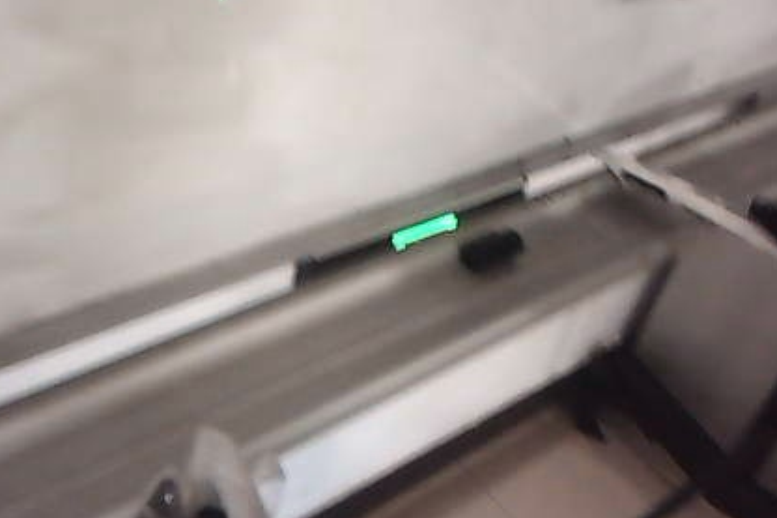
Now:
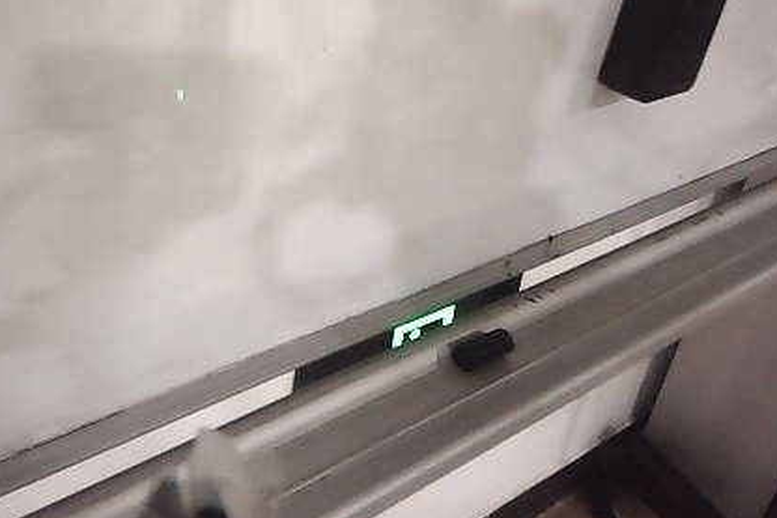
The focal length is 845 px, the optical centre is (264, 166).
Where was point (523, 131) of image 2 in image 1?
[548, 24]
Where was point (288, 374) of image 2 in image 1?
[289, 270]
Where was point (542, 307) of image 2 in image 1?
[551, 211]
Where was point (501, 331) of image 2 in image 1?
[511, 231]
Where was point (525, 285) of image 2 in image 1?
[536, 187]
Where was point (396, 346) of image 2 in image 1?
[398, 249]
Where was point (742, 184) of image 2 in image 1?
[754, 98]
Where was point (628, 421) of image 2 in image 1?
[617, 336]
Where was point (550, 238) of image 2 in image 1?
[565, 140]
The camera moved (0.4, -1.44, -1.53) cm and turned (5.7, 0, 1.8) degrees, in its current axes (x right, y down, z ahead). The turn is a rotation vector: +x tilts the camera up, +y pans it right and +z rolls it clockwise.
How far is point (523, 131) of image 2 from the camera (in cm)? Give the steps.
Match in image 1: (548, 24)
Lens distortion: small
Without the rotation = (548, 24) rotated by (-5.7, 0, -1.8) degrees = (541, 101)
Parallax in y = 101 - 131 = -30 px
Pixels from centre = 101 - 166 = -65 px
Depth = (focal length * move down - pixels from centre * move ahead) / parallax = (845 * (-1.44) - (-65) * (-1.53)) / (-30) = (-1216.8 - 99.45) / (-30) = -1316.25 / (-30) = 43.9 cm
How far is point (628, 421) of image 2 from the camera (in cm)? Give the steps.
Match in image 1: (617, 336)
Lens distortion: small
Without the rotation = (617, 336) rotated by (-5.7, 0, -1.8) degrees = (632, 414)
Parallax in y = 414 - 421 = -7 px, too small to triangulate
Depth: about 166.2 cm
